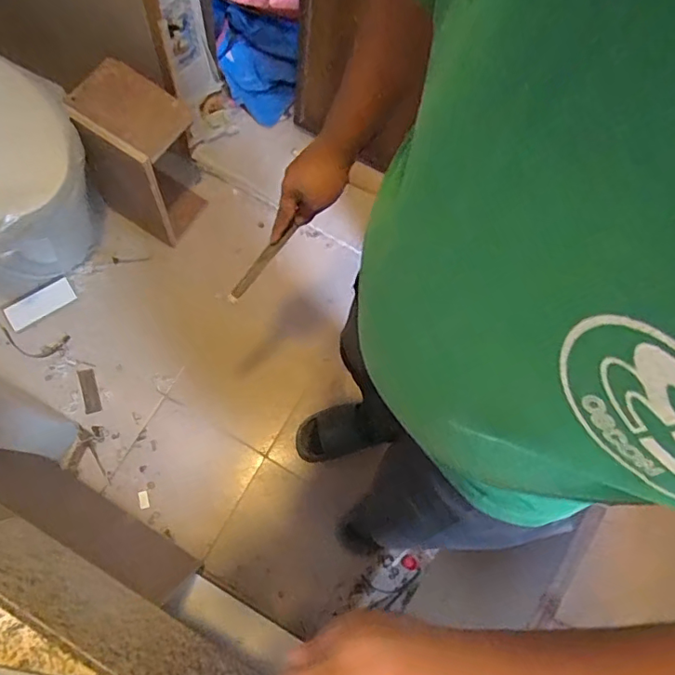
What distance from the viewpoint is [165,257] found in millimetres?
1440

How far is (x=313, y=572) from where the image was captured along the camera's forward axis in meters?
1.247

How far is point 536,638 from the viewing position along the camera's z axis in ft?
1.178

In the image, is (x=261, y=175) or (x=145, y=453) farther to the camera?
(x=261, y=175)

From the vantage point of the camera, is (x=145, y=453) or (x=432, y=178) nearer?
(x=432, y=178)

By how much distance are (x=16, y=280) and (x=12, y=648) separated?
3.948 feet

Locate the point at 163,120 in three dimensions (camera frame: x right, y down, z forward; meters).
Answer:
(-0.364, -0.448, 1.078)

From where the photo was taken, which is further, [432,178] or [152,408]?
[152,408]

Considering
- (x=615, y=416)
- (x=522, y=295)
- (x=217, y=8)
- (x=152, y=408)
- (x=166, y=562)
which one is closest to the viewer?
(x=615, y=416)

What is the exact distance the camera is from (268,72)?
152.8 cm

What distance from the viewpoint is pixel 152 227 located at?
1.390 meters

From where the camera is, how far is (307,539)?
4.214 ft

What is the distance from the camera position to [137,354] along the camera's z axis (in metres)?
1.354

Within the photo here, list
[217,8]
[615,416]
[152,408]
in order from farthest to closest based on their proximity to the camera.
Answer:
1. [217,8]
2. [152,408]
3. [615,416]

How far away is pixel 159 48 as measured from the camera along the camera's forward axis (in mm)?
1116

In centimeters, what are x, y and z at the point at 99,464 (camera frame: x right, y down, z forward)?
(-59.0, 31.3, 122.4)

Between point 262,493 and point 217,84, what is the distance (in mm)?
1022

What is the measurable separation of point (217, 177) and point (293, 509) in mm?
924

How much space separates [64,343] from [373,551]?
0.956 meters

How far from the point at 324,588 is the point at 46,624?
36.42 inches

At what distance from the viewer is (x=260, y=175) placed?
4.917ft

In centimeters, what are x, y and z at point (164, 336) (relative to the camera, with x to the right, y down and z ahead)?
(-47.9, -0.3, 140.0)

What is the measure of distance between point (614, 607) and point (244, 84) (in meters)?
1.481
